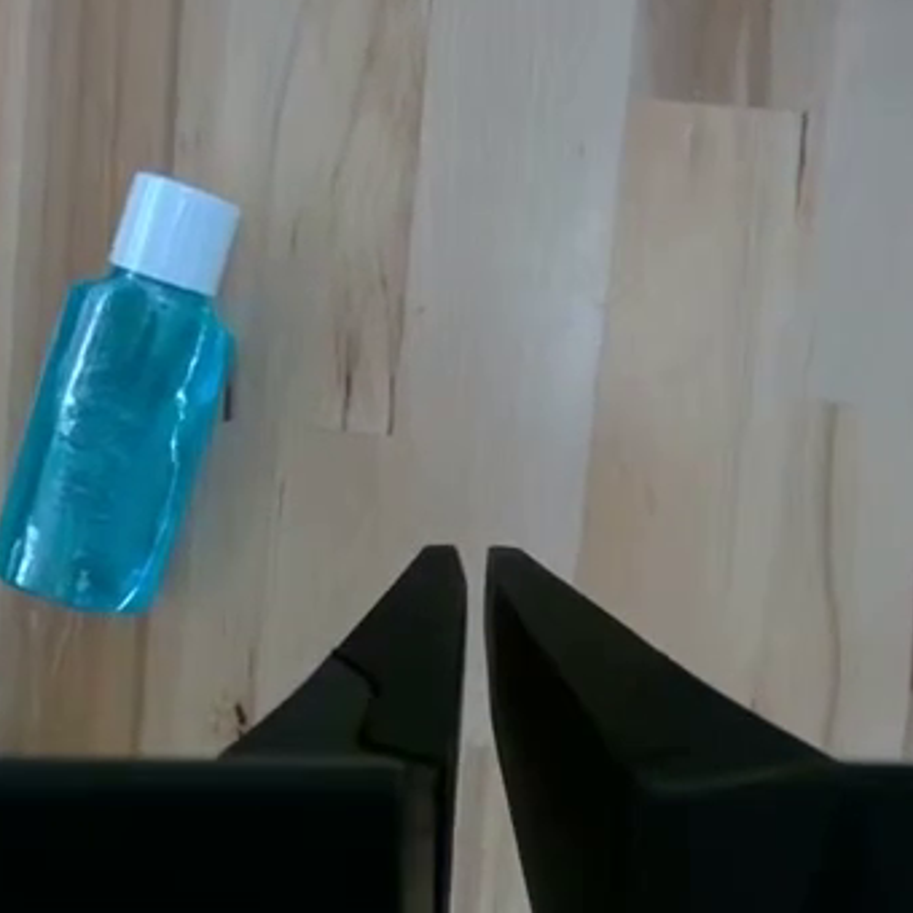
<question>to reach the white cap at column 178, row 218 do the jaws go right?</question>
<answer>nope</answer>
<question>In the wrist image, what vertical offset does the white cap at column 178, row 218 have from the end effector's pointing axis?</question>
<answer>up 3.5 cm</answer>
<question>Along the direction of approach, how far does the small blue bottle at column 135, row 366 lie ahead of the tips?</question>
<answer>~7.4 cm</answer>
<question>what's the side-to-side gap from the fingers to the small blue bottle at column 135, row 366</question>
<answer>left 6.2 cm</answer>
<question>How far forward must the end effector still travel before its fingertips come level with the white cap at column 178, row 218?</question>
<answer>~8.1 cm</answer>
